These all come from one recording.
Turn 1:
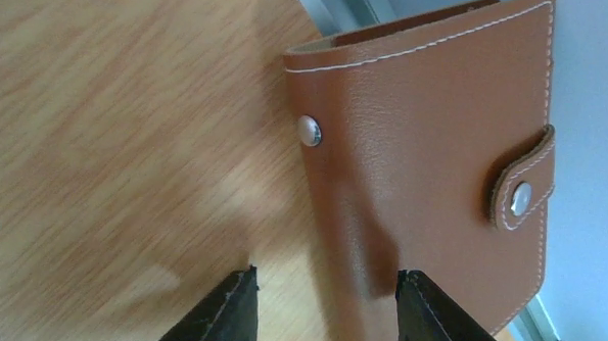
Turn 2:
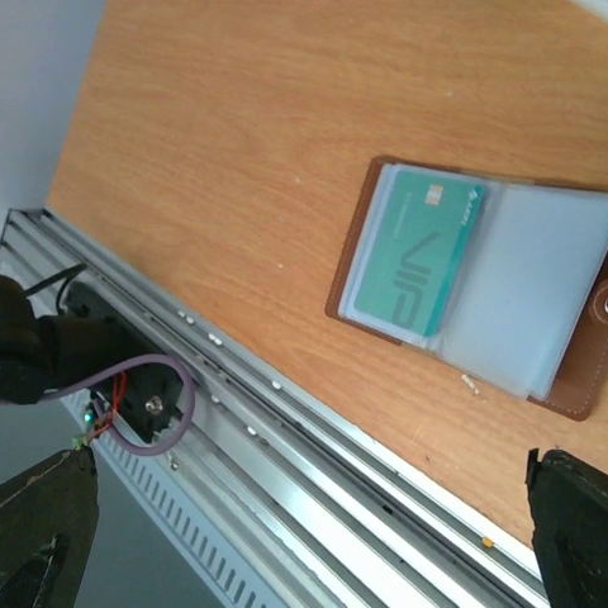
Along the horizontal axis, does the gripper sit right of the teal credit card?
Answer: No.
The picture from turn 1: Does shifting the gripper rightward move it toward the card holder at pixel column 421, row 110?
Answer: Yes.
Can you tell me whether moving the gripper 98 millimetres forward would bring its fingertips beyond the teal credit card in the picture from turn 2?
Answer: No.
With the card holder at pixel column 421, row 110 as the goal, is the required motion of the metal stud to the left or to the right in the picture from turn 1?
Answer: Right.
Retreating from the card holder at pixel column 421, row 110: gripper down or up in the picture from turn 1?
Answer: Down.
